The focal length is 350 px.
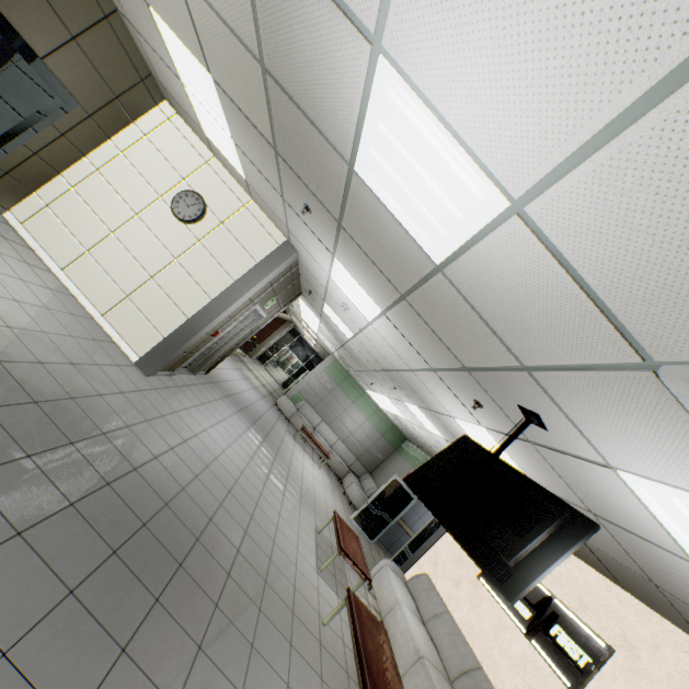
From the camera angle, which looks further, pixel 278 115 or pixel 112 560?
pixel 278 115

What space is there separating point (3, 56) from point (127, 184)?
1.93m

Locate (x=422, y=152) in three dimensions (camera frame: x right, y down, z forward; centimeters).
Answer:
(42, -104, 191)

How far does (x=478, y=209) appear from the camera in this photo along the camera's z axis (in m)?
1.87

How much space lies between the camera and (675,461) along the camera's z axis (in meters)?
2.02

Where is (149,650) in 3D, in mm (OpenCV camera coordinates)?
(-1330, 2085, 2382)

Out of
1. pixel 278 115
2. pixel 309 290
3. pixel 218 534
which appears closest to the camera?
pixel 278 115

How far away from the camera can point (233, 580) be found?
3728 millimetres

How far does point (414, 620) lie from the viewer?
5905 mm

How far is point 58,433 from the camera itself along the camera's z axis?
10.4ft

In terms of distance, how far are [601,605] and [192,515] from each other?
18.3 ft

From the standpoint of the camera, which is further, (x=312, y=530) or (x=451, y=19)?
(x=312, y=530)

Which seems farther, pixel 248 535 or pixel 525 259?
pixel 248 535

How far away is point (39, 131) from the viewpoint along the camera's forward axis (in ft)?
16.8

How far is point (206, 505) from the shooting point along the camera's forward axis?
14.4ft

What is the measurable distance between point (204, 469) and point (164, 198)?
4.55 meters

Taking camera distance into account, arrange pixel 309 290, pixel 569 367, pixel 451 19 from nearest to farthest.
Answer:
pixel 451 19
pixel 569 367
pixel 309 290

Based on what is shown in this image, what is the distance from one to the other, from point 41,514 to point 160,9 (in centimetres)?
459

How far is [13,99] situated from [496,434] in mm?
7739

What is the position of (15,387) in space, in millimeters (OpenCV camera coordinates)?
(-2952, 384, 3151)

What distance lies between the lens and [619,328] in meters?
1.68

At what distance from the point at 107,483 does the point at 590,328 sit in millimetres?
3971

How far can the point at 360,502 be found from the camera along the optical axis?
12.4 meters
